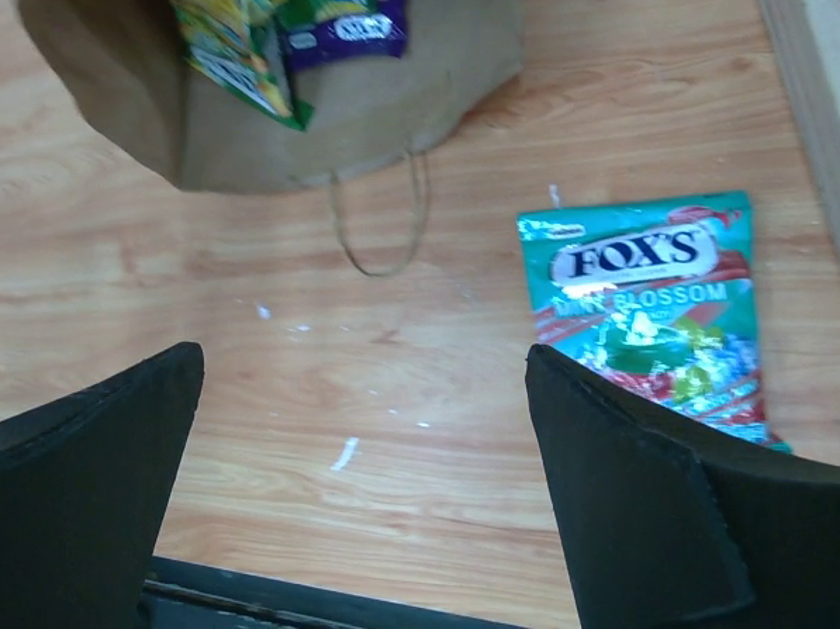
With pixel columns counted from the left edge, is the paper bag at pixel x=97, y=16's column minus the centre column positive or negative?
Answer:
negative
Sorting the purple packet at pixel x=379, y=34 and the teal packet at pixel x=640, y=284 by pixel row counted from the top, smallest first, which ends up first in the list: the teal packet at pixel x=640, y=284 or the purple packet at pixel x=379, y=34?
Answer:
the purple packet
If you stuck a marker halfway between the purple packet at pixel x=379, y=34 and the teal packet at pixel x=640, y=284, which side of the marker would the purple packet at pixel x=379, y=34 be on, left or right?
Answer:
left
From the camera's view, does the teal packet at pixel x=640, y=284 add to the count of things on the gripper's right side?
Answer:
yes
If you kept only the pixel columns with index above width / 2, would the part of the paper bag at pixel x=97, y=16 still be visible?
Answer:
no
